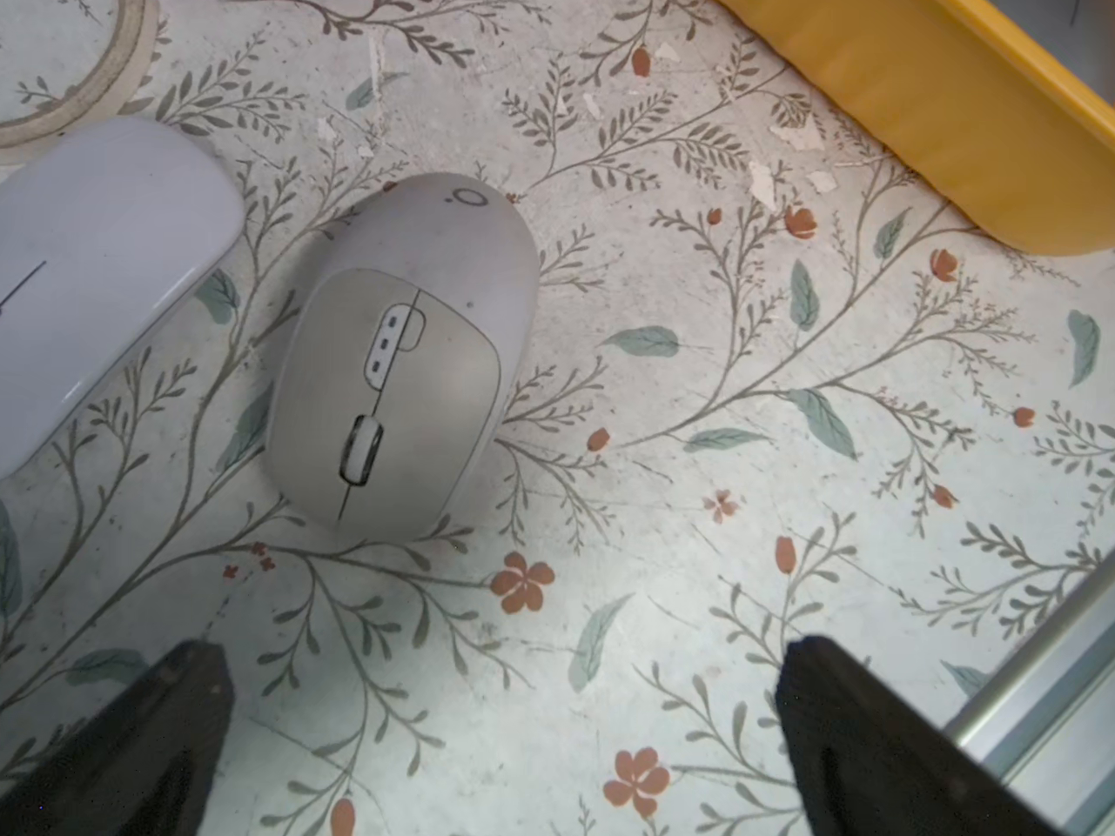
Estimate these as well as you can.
[request] The white mouse located at (x=406, y=349) — how wide is it in reality?
[reply] 5.9 centimeters
[request] How far does the white mouse located at (x=406, y=349) extend at its longest?
[reply] 10.3 centimeters
[request] camera to the white mouse located at (x=406, y=349) distance pls
[reply] 15.1 centimeters
